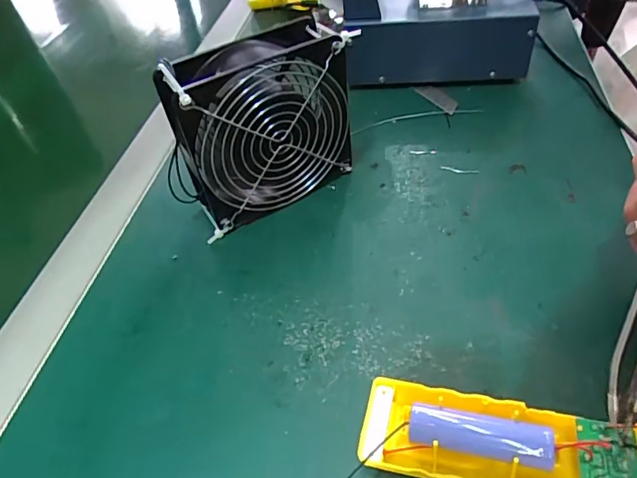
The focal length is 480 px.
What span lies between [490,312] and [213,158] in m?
0.205

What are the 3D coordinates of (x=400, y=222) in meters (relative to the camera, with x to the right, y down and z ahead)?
(0.062, -0.013, 0.353)

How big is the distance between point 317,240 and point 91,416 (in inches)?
6.87

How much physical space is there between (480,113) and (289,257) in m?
0.228

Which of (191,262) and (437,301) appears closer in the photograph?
(437,301)

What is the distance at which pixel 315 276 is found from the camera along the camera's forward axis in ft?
1.092

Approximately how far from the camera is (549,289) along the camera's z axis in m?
0.300

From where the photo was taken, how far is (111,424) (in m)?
0.287

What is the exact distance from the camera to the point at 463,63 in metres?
0.437

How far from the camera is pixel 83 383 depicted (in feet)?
0.989

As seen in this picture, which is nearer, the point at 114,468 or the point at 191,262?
the point at 114,468

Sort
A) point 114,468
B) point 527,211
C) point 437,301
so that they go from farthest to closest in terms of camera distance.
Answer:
point 527,211 > point 437,301 > point 114,468

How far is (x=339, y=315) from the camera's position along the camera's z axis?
31.0 centimetres

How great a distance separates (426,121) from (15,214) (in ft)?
2.703

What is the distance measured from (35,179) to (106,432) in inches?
31.83

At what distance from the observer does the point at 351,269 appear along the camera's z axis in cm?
33.4

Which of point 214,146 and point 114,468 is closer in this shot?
point 114,468

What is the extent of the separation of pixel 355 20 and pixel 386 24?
2.9 cm

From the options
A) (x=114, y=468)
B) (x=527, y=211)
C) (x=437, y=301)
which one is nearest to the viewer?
(x=114, y=468)

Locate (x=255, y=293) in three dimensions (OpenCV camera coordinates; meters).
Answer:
(-0.041, 0.036, 0.327)

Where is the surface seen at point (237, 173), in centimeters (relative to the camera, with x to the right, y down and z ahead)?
(-5.6, -4.6, 33.4)

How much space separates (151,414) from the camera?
0.286 metres

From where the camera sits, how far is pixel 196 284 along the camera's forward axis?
1.113 feet
